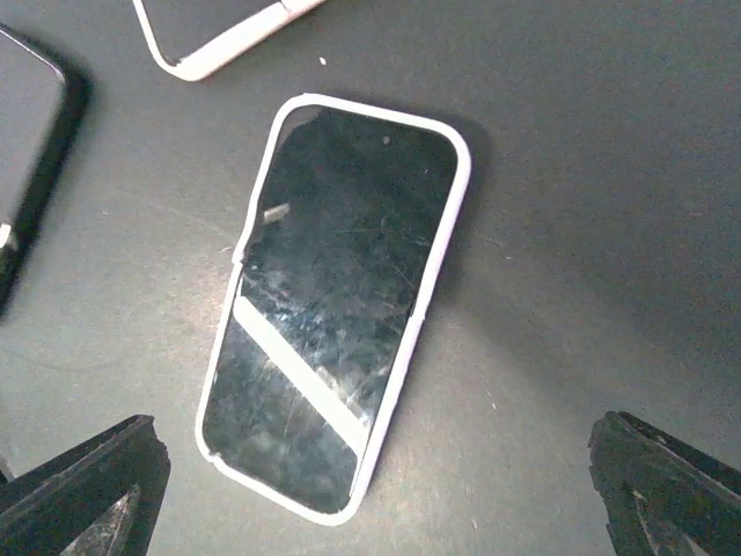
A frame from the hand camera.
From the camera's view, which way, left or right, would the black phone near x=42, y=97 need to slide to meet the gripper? Right.
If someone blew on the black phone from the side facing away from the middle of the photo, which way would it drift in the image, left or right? Right.
